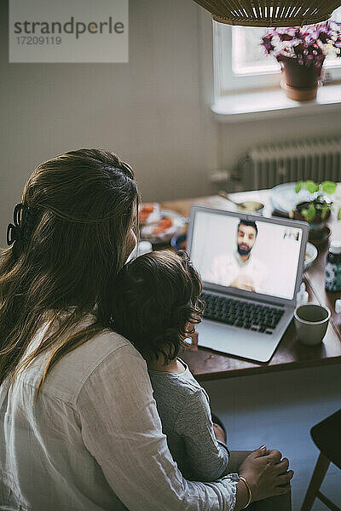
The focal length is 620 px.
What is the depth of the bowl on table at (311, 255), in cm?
190.0
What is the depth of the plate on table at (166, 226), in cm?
208.8
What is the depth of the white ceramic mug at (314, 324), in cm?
157.2
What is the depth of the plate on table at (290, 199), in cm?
218.8
